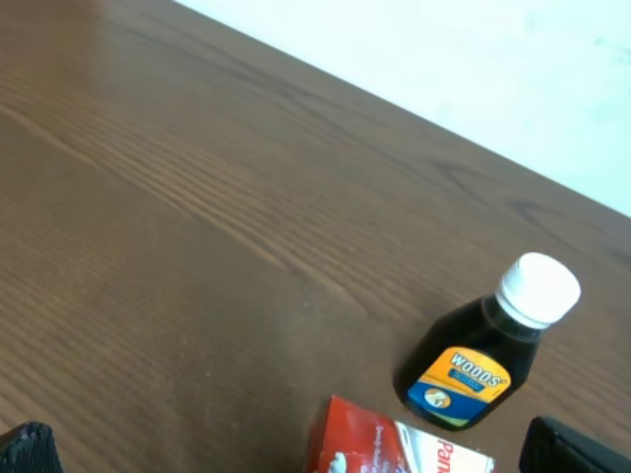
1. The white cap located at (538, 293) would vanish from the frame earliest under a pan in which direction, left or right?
Left.
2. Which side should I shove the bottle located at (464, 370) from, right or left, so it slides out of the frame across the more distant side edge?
Right.
